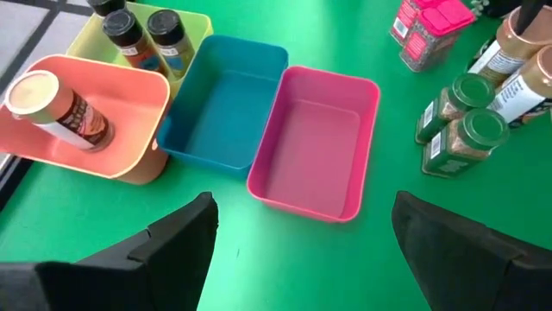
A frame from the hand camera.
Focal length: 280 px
**Looking at this photo directly, which side of the picture is the dark-lidded jar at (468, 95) on, right or left?**
Right.

**Laying a cloth over one half of the frame, right or left, which half leaves the dark-lidded jar uncovered?**
Left.

